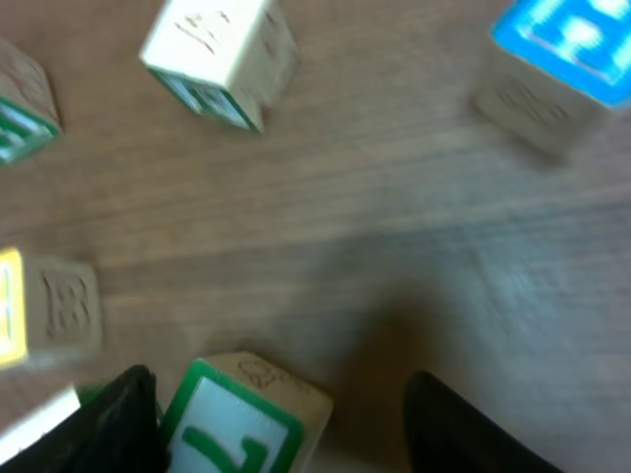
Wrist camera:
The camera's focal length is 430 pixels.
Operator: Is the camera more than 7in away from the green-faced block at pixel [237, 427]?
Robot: no
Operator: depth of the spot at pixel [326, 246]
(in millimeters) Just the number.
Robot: 124
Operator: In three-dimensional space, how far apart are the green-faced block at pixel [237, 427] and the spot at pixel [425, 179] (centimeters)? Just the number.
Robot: 8.1
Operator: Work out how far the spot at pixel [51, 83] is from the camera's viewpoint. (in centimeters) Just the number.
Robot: 16.2
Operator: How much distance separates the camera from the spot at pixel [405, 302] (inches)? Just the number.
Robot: 4.6
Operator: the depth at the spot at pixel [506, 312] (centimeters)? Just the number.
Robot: 11.0
